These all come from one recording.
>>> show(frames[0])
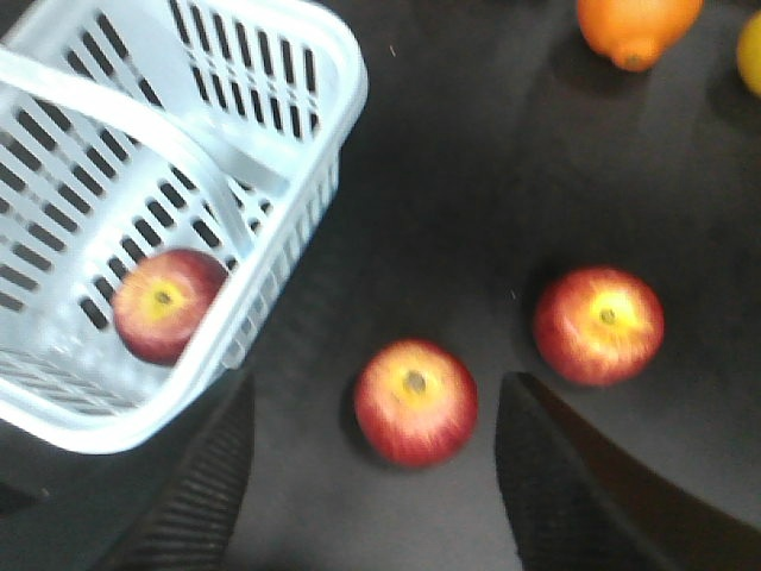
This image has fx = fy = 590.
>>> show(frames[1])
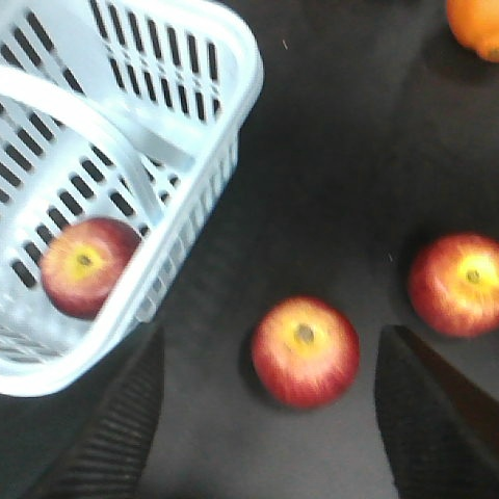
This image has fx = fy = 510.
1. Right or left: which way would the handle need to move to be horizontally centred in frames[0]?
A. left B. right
B. right
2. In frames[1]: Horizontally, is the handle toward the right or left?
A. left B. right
A. left
